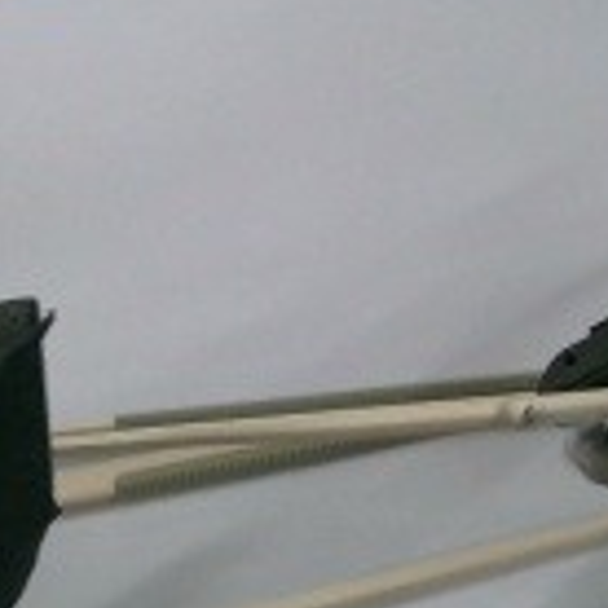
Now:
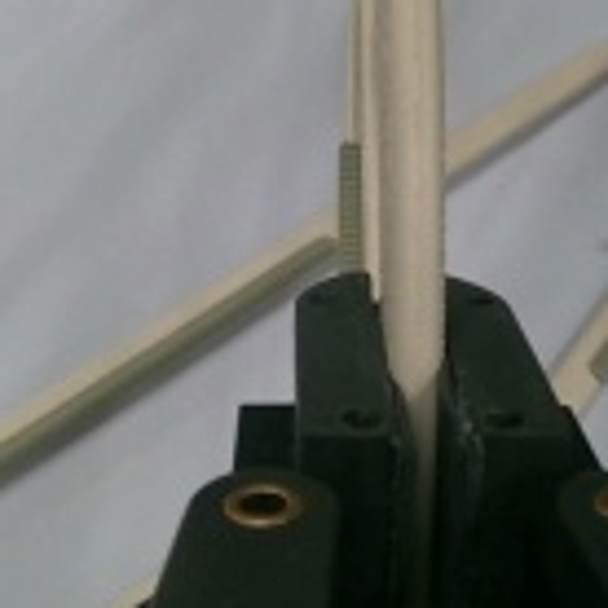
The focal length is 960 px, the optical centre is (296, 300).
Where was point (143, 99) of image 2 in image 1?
[422, 242]
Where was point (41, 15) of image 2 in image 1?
[356, 162]
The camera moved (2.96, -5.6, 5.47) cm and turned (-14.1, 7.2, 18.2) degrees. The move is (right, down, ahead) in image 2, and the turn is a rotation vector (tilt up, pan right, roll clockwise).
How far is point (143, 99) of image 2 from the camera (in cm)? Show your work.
Match in image 1: (422, 242)
Lens distortion: small
With the camera's turn undone = (422, 242) rotated by (14.1, -7.2, -18.2) degrees = (241, -18)
Parallax in y = -18 - 99 = -117 px
Pixels from centre = -18 - 300 = -318 px
Depth = (focal length × move down - pixels from centre × move ahead) / parallax = (960 × (-5.6) - (-318) × 5.47) / (-117) = (-5376 - (-1739.46)) / (-117) = -3636.54 / (-117) = 31.1 cm
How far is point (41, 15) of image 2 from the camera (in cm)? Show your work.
Match in image 1: (356, 162)
Lens distortion: small
With the camera's turn undone = (356, 162) rotated by (14.1, -7.2, -18.2) degrees = (148, -84)
Parallax in x = 148 - 41 = 107 px
Pixels from centre = 148 - 296 = -148 px
Depth = (focal length × move right - pixels from centre × move ahead) / parallax = (960 × 2.96 - (-148) × 5.47) / 107 = (2841.6 - (-809.56)) / 107 = 3651.16 / 107 = 34.1 cm
